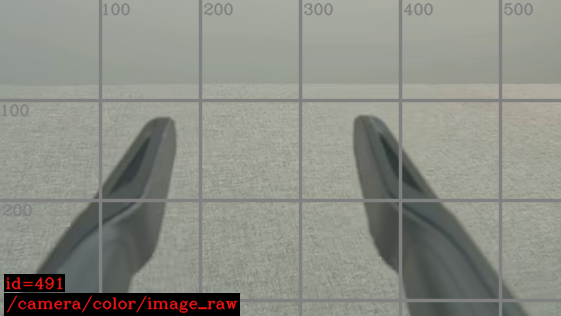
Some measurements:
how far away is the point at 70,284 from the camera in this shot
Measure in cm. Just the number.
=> 6.5
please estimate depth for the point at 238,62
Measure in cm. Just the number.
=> 66.6
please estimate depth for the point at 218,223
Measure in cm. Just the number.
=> 27.6
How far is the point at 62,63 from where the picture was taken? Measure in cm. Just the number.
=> 62.2
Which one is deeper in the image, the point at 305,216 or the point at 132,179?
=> point at 305,216
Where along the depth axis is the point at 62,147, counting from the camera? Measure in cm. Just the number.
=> 31.3
